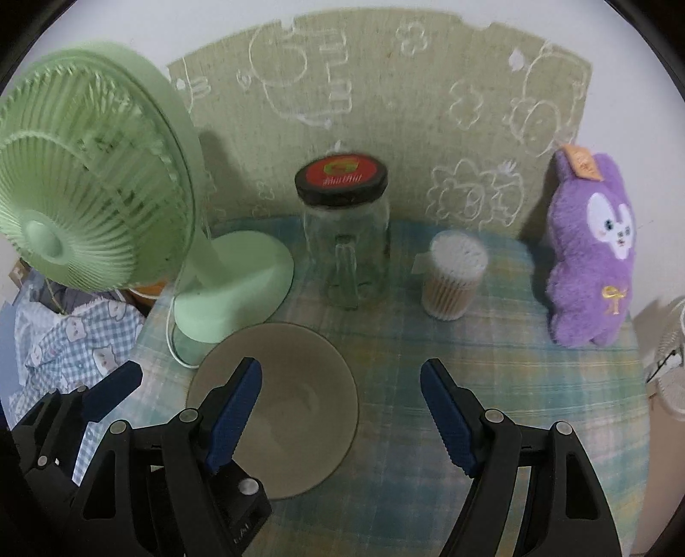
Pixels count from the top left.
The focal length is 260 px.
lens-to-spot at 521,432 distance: 63 mm.
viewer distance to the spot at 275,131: 261 mm.
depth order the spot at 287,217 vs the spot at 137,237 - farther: The spot at 287,217.
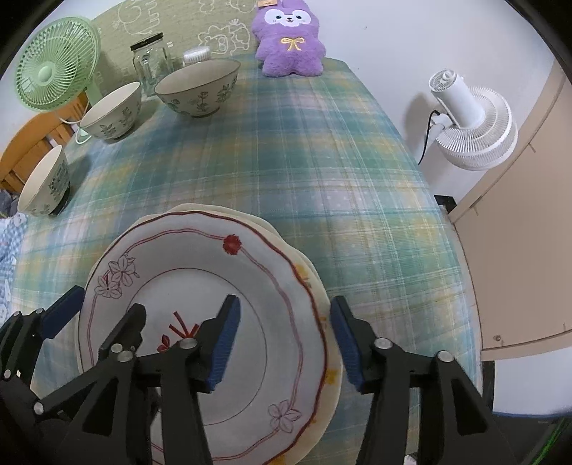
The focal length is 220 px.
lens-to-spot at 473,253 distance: 874 mm.
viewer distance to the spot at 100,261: 119 mm.
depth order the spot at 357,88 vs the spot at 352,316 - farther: The spot at 357,88.
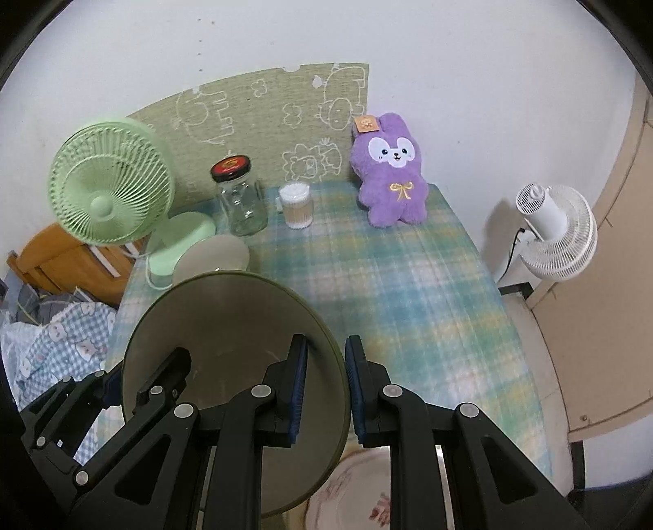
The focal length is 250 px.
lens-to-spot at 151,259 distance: 420 mm.
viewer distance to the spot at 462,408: 66 mm.
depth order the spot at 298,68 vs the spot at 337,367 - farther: The spot at 298,68.
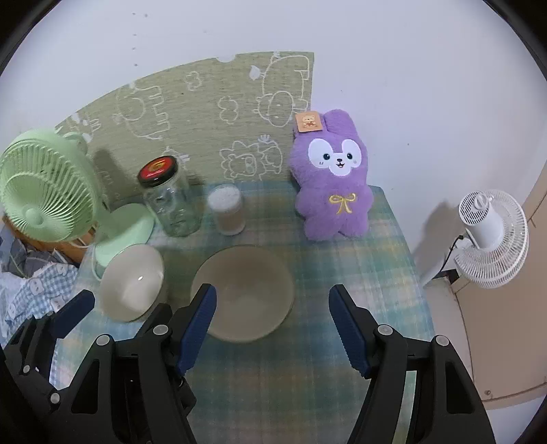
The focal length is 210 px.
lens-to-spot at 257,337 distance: 199 mm.
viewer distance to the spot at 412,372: 203 mm.
